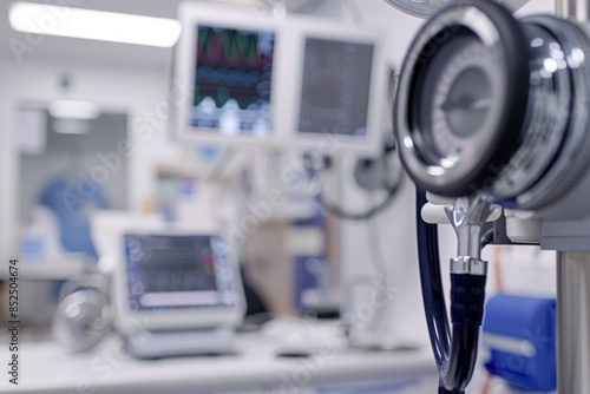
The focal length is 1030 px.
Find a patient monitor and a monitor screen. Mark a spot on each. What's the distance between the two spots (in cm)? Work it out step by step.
Patient monitor: at (176, 293), depth ~ 257.6 cm
Monitor screen: at (233, 80), depth ~ 266.3 cm
Offset across the image ~ 55.6 cm
Depth offset = 266.3 - 257.6 = 8.7 cm
Total distance = sqrt(offset across the image**2 + depth offset**2) = sqrt(55.6**2 + 8.7**2) = 56.3 cm
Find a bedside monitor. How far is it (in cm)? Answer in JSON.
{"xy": [338, 86], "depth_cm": 280.0}
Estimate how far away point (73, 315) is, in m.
2.54
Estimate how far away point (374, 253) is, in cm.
301.6
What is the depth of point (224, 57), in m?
2.65
